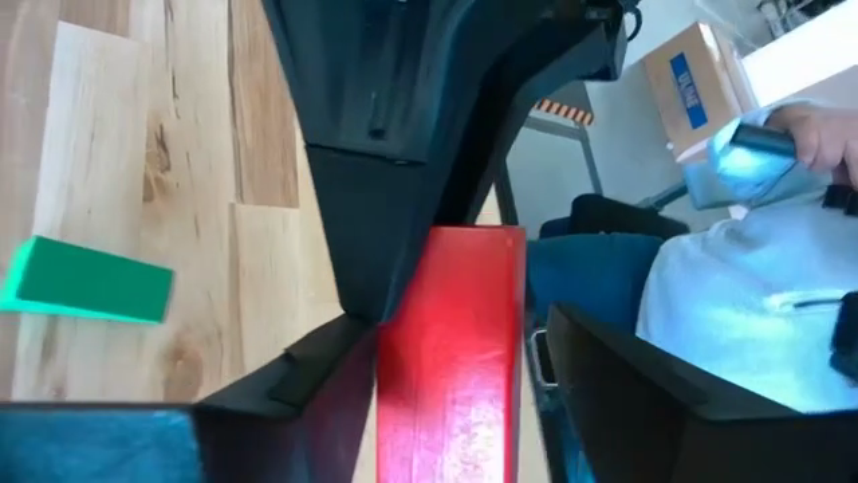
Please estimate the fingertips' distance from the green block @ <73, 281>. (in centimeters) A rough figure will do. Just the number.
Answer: 20
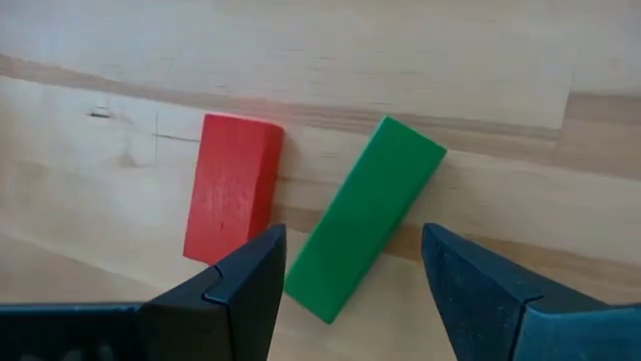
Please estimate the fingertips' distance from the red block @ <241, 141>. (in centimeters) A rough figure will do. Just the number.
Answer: 6
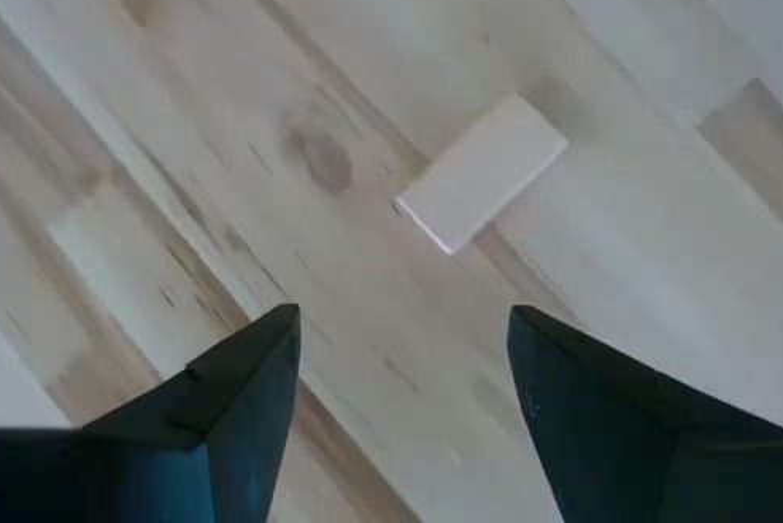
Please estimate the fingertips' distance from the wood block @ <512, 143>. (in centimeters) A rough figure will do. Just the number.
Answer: 11
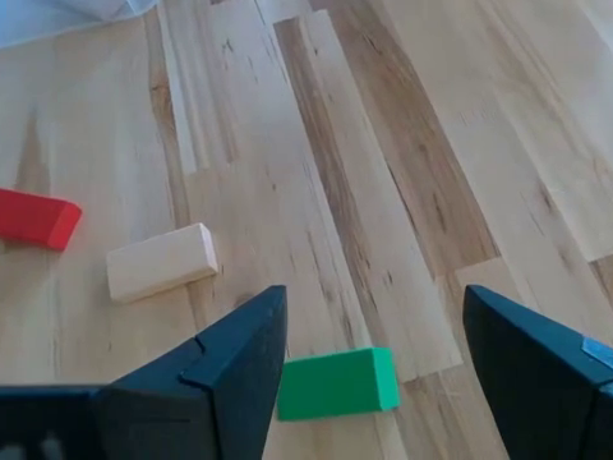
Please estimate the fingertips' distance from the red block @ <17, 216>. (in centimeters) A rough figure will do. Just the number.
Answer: 27
